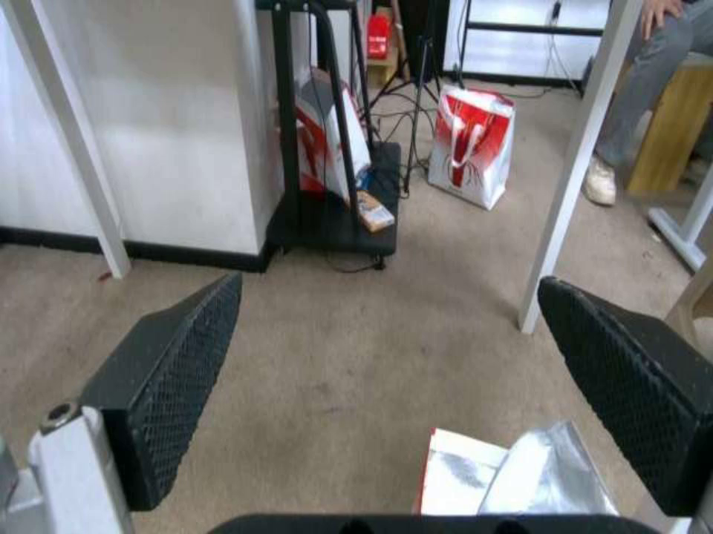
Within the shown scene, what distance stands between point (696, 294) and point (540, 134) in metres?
1.364

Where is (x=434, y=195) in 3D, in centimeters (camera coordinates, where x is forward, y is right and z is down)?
(150.9, 32.7, -23.2)

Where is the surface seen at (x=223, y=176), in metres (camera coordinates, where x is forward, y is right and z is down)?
(1.012, -0.376, -0.197)

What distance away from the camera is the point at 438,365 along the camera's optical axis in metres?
0.921

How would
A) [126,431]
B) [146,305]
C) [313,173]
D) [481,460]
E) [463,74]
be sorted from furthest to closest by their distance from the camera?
1. [463,74]
2. [313,173]
3. [146,305]
4. [481,460]
5. [126,431]

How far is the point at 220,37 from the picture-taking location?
0.851m

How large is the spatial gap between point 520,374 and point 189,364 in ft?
3.155

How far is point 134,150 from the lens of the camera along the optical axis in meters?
1.005

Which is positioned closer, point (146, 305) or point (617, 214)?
point (146, 305)

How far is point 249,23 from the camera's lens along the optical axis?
929mm

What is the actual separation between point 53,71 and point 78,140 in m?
0.130

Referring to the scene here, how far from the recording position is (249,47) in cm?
94.0

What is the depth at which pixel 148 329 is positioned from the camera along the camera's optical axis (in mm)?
85

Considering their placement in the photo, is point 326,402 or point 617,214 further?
point 617,214

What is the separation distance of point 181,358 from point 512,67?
9.902 feet

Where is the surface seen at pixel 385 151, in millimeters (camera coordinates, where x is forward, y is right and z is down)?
(1568, 127, -385)

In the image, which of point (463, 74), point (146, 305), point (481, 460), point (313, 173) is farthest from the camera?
point (463, 74)

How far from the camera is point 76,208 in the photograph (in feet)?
3.689

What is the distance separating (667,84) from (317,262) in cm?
146.5

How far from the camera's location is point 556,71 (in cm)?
258.8

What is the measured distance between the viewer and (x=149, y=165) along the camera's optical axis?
3.357ft

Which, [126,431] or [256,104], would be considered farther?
[256,104]

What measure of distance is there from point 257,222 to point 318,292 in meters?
0.247
